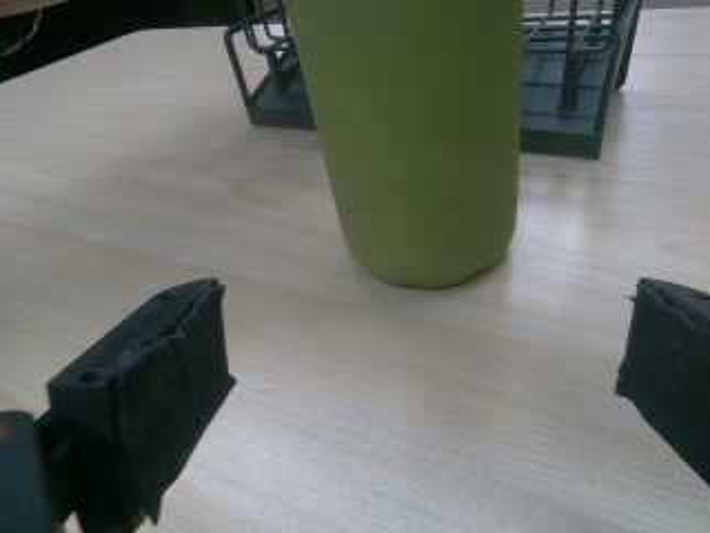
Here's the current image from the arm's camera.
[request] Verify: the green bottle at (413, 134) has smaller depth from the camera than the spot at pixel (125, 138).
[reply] Yep
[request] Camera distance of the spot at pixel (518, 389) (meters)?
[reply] It's roughly 0.146 meters from the lens.
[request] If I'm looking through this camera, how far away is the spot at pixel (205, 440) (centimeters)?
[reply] 14.9 centimeters or so.
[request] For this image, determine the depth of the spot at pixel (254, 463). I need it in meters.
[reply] Maybe 0.141 meters.
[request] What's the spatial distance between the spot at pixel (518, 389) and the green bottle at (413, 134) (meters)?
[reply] Roughly 0.085 meters.
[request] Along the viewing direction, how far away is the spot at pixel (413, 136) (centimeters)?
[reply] Approximately 14.6 centimeters.
